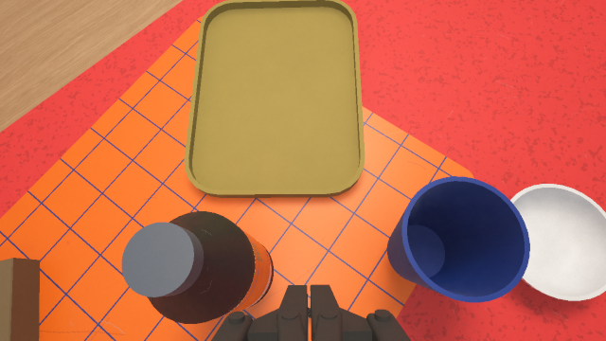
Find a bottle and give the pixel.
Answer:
(182,260)

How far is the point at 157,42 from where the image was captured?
0.369 metres

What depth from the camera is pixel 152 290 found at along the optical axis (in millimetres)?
137

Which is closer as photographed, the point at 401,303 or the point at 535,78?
the point at 401,303

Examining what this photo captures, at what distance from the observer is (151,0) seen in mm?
1338

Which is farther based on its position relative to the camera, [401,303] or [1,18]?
[1,18]

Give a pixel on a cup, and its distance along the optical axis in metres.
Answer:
(461, 241), 0.259 metres

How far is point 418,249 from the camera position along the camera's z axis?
286mm

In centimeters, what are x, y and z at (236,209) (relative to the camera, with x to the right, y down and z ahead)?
(-6.0, 3.5, 30.7)

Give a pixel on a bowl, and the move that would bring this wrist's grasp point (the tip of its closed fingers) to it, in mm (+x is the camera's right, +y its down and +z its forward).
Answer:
(563, 242), offset (214, 7, 159)

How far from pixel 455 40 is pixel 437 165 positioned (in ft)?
0.465

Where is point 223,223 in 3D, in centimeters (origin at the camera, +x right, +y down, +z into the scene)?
(-4.3, 2.9, 18.7)

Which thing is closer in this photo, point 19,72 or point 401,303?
point 401,303

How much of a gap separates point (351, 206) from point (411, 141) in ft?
0.278

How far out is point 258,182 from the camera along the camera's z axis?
31.1cm

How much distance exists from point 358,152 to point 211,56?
183mm

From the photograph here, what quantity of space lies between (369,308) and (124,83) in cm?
32.1

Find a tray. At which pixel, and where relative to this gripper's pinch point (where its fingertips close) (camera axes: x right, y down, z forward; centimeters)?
(276, 100), offset (-2.8, -12.0, 21.2)

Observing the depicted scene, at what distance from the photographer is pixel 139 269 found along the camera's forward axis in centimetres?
13.9

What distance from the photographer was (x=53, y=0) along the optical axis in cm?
135.6

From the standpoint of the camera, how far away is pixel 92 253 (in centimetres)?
29.9
